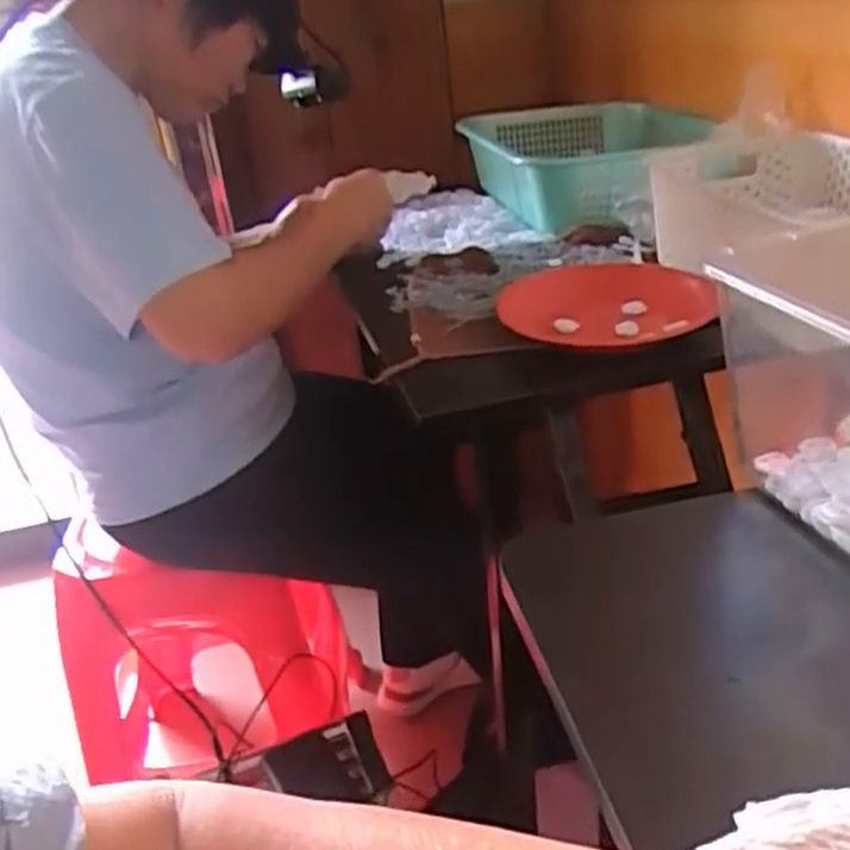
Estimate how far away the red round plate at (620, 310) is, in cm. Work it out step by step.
Edge pixels: (495, 305), (718, 305)
Real size ≈ 20.6 cm
Size in the image = 718 - 495 = 223 px
Focal length ≈ 880 px
Depth = focal length · real size / size in the image = 880 · 20.6 / 223 = 81.3 cm
